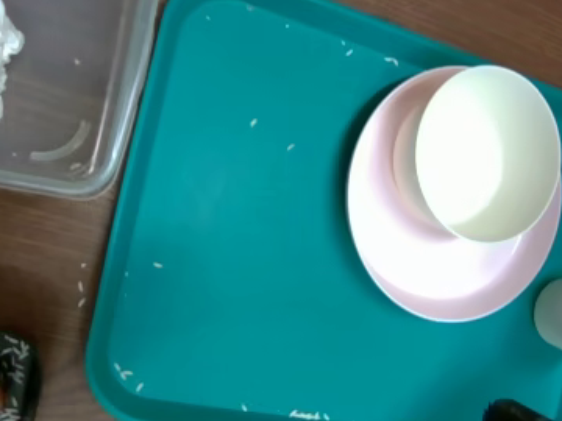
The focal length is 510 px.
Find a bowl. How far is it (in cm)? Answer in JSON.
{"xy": [486, 134], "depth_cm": 38.5}
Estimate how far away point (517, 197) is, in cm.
37.8
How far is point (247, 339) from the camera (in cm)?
35.4
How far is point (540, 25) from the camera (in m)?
0.406
